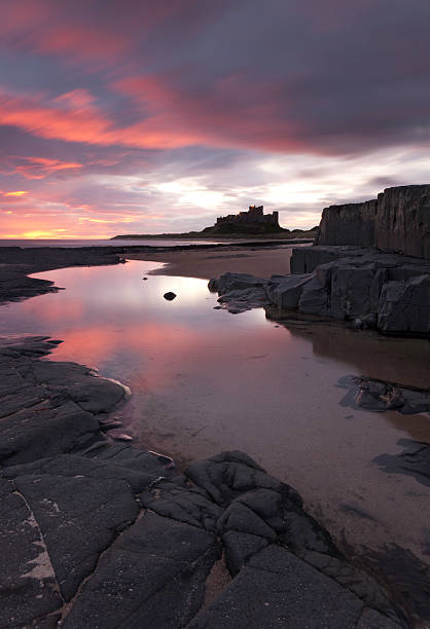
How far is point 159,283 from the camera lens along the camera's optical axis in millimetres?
19719

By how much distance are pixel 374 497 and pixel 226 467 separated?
129 centimetres

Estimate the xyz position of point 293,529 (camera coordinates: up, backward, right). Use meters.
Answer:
(-1.56, -2.74, 0.57)

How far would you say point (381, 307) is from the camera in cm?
916

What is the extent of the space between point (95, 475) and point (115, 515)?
1.94 ft

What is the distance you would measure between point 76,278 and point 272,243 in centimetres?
4851

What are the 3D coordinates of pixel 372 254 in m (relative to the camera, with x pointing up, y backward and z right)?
(1.81, -11.41, 4.75)

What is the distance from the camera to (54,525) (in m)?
2.63

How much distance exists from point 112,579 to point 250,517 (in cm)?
101

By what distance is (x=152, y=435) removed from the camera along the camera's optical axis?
439 centimetres

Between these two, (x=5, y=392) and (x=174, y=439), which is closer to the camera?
(x=174, y=439)

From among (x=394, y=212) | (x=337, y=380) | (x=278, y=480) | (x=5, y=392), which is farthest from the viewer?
(x=394, y=212)

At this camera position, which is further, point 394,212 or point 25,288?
point 25,288

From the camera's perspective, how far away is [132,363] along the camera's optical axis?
7000 millimetres

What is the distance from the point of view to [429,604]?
2.28 metres

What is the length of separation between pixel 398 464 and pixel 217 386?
2.73 metres

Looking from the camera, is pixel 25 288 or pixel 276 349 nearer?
pixel 276 349

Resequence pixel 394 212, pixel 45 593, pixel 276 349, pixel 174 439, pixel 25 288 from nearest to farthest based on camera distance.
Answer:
pixel 45 593 < pixel 174 439 < pixel 276 349 < pixel 394 212 < pixel 25 288

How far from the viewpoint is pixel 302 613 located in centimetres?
204

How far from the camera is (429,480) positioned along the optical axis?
3443 mm

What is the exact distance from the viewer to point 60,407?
4680 millimetres

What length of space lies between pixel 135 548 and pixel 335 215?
48.3ft

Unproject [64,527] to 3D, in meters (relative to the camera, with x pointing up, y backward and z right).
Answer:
(-1.47, -2.61, -1.04)
